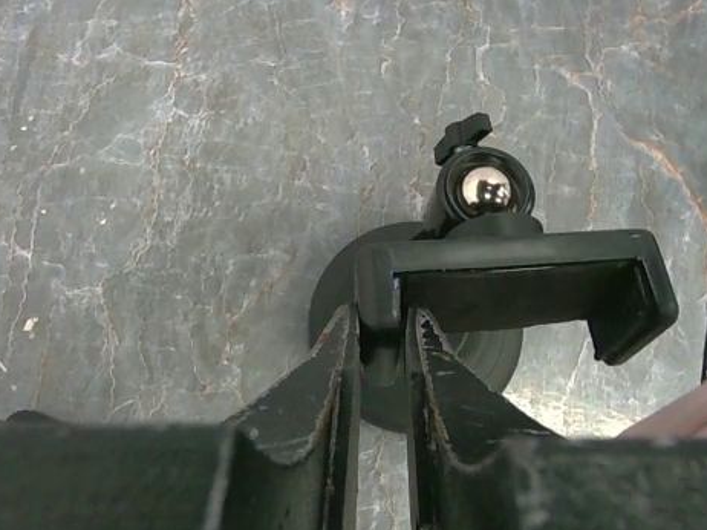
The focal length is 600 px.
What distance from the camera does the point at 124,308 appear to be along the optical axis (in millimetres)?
322

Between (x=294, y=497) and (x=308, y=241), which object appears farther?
(x=308, y=241)

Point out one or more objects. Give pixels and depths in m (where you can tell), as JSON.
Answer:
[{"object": "shiny ball joint", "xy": [487, 190]}, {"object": "phone stand", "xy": [514, 294], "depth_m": 0.157}]

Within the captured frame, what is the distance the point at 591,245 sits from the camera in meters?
0.152

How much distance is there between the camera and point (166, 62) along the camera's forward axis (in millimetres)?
371

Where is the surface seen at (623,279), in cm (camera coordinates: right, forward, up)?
(7.2, 15.6, -0.4)

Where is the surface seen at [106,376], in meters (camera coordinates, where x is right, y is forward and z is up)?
(-0.124, 0.311, -0.056)

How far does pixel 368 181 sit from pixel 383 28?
0.367 ft

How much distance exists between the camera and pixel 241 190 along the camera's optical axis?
346 mm

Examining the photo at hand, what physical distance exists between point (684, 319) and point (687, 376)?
0.032 metres

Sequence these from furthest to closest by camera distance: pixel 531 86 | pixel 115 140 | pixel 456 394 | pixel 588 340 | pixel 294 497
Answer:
pixel 531 86 → pixel 115 140 → pixel 588 340 → pixel 456 394 → pixel 294 497

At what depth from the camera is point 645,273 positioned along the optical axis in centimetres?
14.9

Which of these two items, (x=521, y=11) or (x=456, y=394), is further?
(x=521, y=11)

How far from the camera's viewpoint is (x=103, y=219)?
33.7 centimetres

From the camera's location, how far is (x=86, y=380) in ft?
1.018

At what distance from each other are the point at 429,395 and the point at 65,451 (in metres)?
0.064

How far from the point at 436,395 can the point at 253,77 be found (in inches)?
12.57

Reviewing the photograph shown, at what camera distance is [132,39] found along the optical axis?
0.375 meters
